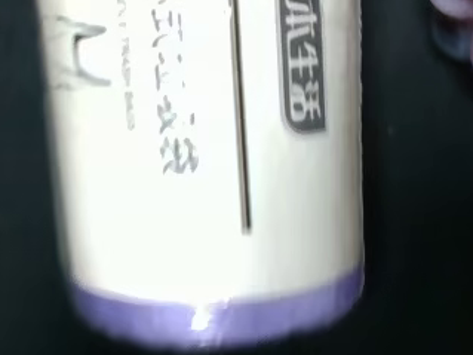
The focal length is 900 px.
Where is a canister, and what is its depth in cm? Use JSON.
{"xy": [193, 69], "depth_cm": 15.7}
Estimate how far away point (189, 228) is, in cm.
16.3
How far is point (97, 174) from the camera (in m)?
0.167
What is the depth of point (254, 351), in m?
0.234
